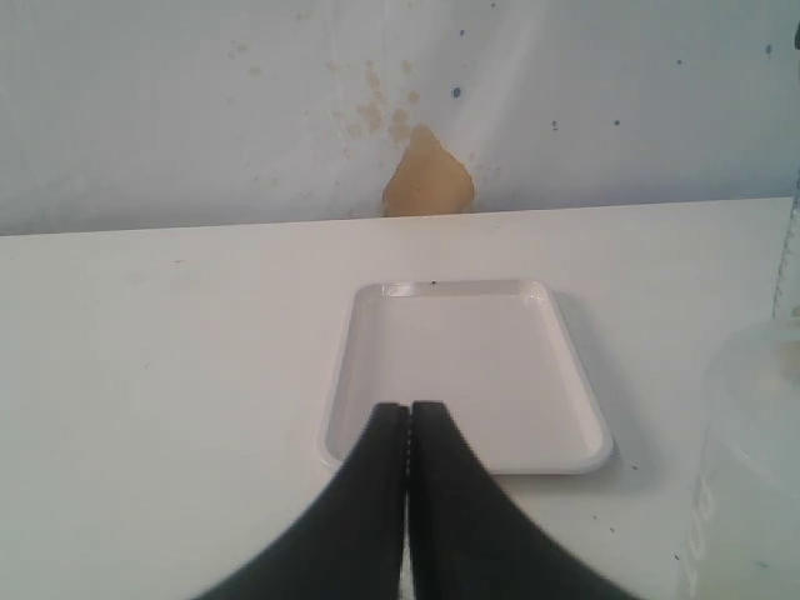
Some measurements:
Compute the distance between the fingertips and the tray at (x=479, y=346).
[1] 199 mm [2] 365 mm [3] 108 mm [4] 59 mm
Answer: 2
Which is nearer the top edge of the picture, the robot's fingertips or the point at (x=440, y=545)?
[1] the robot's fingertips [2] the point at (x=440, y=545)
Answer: 1
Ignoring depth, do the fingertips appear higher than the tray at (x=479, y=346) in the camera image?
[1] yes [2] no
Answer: 2
